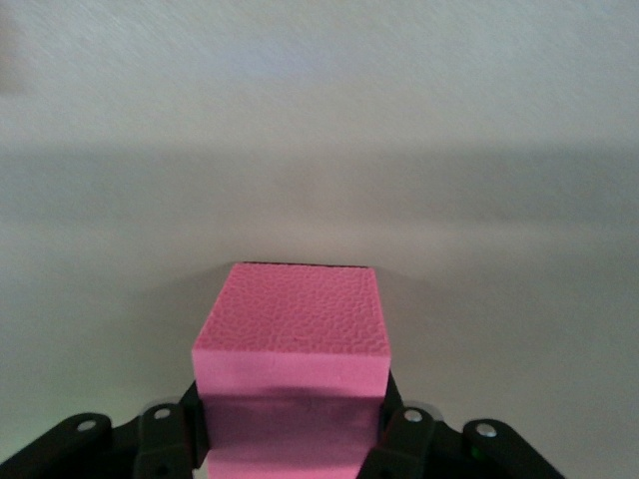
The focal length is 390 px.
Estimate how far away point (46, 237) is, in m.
0.167
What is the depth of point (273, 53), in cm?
14.0
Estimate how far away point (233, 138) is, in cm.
15.1
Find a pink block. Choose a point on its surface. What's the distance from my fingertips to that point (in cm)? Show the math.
Where the fingertips would meet: at (298, 390), depth ≈ 16.4 cm
Pink block: at (292, 351), depth ≈ 11.3 cm
Forward = object depth − fingertip depth = 11.3 − 16.4 = -5.1 cm
Right of the fingertips ≈ 0.1 cm
Down from the fingertips ≈ -3.1 cm
Distance = √(forward² + right² + down²) = √((-5.1)² + 0.1² + (-3.1)²) = 6.0 cm
